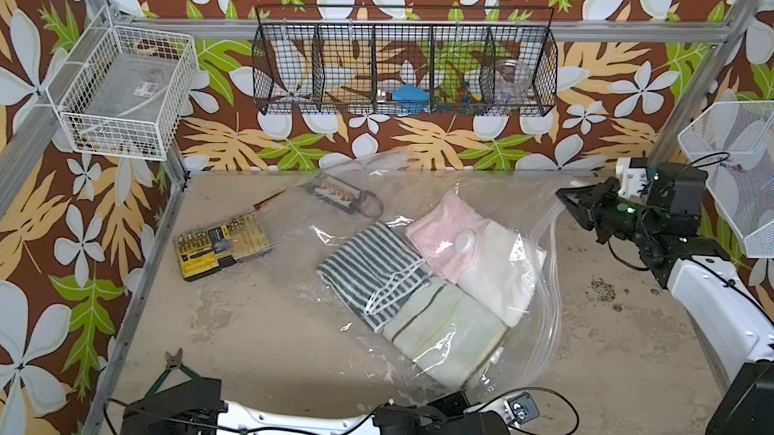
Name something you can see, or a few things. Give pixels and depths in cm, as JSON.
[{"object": "black wire basket", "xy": [318, 61], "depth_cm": 98.5}, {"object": "white wire basket", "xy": [117, 85], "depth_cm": 89.0}]
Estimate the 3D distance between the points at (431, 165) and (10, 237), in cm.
87.2
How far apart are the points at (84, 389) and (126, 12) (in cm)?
70.9
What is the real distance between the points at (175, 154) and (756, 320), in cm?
118.9
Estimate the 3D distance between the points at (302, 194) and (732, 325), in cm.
90.7
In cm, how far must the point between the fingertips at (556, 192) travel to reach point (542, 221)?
6.4
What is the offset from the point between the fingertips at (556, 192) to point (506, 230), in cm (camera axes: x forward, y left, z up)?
7.6, 7.0, -6.7
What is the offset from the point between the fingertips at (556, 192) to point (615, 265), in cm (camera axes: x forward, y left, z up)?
-11.7, -4.8, -11.7
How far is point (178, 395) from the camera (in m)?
0.451
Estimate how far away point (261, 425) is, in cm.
46.1
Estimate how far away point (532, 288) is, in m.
0.861
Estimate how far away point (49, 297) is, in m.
0.811
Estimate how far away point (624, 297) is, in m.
1.020
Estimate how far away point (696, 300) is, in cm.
57.2
